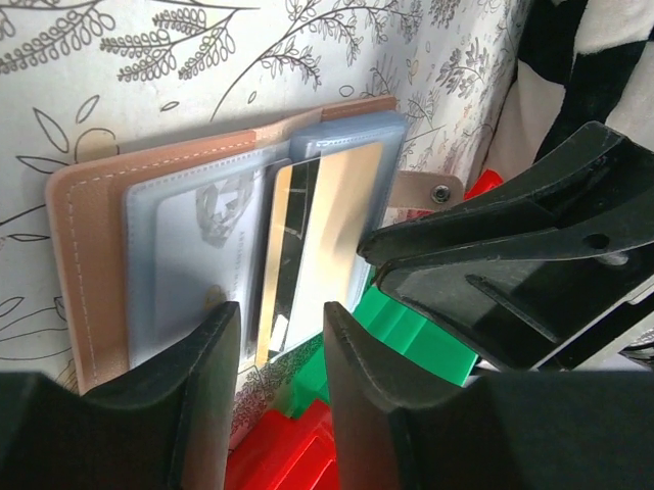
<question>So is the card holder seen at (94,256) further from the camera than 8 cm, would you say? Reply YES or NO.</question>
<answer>YES</answer>
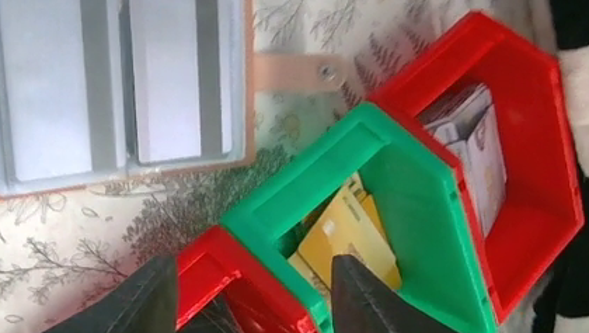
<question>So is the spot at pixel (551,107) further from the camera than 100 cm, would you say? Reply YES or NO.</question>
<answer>NO</answer>
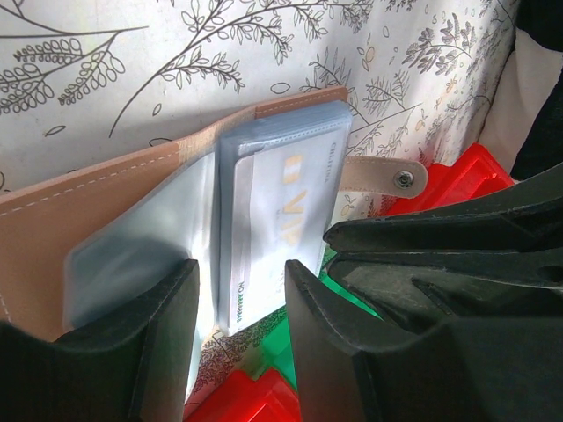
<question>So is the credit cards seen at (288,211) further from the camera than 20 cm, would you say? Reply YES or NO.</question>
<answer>NO</answer>
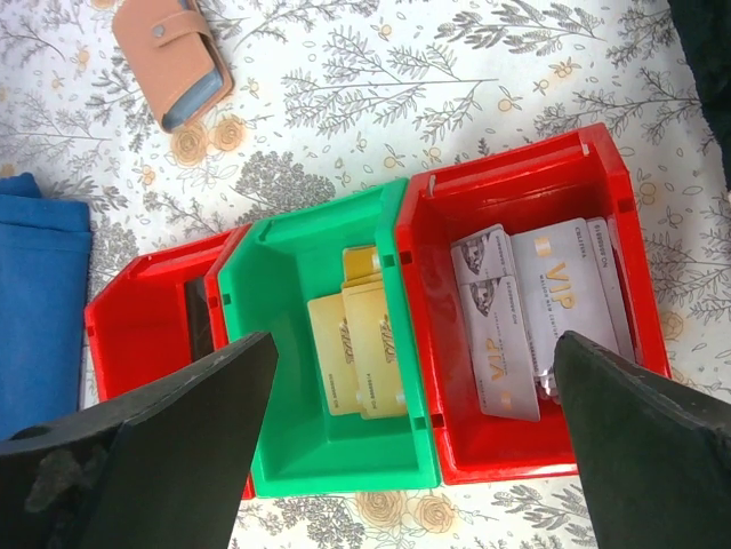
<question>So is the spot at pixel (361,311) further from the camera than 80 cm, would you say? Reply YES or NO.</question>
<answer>NO</answer>
